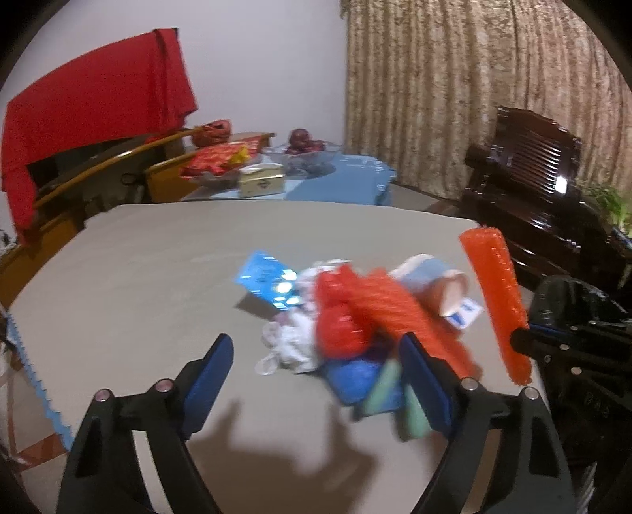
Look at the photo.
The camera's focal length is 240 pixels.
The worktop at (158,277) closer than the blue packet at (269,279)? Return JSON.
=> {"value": false}
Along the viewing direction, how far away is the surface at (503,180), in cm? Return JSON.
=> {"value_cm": 122.8}
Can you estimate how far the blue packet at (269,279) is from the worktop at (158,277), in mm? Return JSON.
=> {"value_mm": 233}
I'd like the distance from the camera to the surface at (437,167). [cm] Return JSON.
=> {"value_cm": 183.3}
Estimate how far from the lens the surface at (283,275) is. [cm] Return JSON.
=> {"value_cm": 28.3}
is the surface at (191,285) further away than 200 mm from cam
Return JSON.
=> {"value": true}
